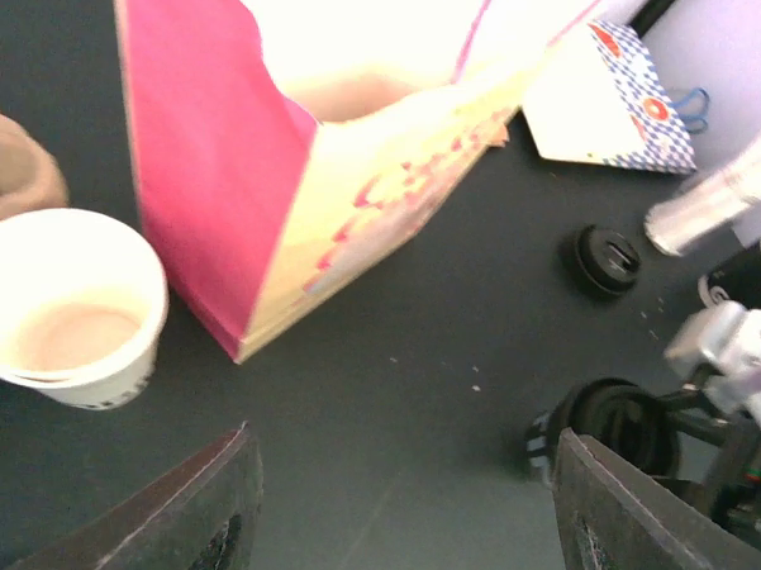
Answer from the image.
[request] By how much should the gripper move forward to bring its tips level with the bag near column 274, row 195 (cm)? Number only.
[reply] 11.7
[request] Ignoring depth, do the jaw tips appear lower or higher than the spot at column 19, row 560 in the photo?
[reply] higher
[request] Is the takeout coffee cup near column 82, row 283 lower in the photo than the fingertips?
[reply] no
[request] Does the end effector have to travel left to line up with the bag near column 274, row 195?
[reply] yes
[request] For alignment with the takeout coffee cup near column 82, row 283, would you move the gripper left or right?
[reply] left
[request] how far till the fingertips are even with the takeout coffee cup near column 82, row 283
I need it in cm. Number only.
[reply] 19.4
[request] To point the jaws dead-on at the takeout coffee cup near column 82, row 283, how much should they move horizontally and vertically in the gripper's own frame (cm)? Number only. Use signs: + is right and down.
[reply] -19.9, 5.5
